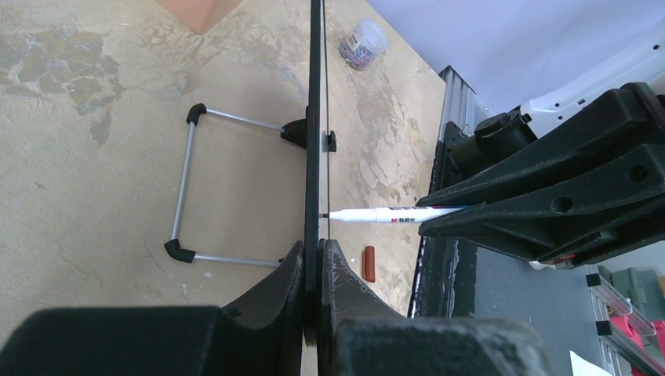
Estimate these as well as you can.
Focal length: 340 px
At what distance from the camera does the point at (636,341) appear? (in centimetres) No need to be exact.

78 cm

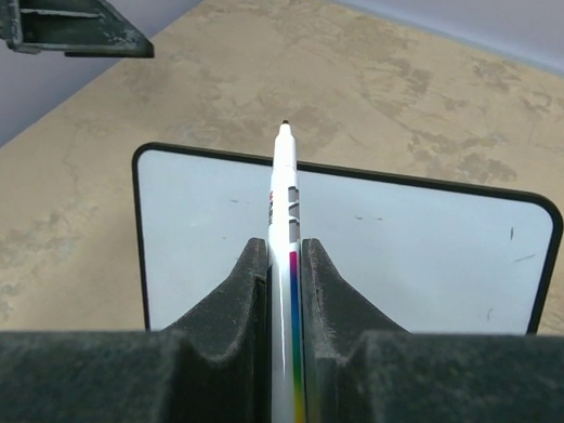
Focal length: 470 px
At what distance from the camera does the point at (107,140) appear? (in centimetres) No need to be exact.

65 cm

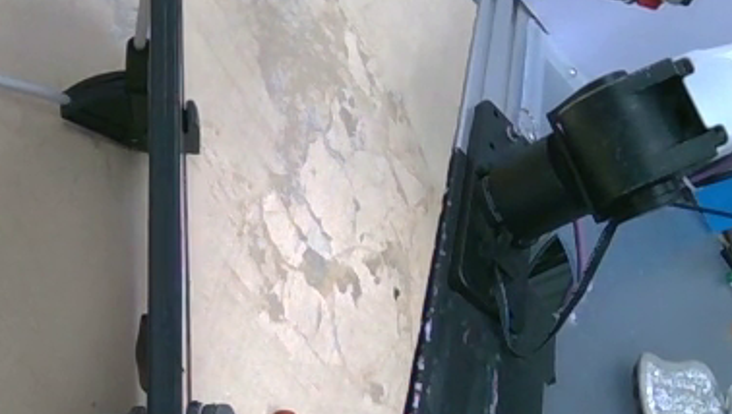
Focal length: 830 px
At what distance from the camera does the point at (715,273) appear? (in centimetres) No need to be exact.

97 cm

